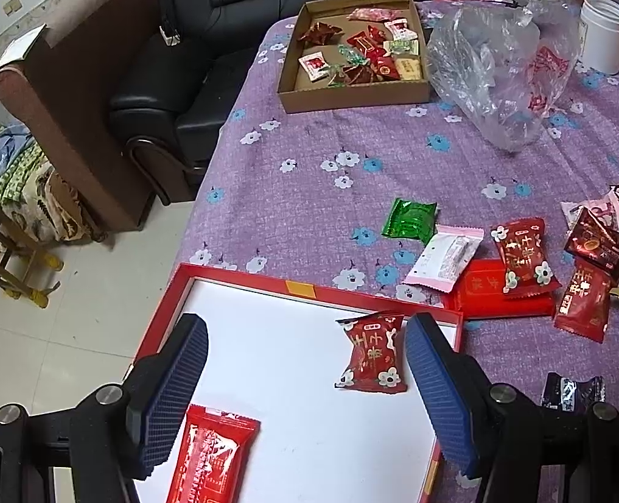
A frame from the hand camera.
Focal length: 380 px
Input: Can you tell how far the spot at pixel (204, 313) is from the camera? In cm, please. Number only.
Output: 34.7
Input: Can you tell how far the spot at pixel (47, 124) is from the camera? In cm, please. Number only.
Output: 98.4
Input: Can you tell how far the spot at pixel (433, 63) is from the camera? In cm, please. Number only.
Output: 38.5
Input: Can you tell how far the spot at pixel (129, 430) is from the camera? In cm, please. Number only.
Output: 7.0
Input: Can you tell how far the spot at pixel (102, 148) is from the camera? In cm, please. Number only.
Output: 122.1
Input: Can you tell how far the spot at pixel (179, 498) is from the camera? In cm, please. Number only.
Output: 24.2
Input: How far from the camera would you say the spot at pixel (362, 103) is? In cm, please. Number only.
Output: 46.1
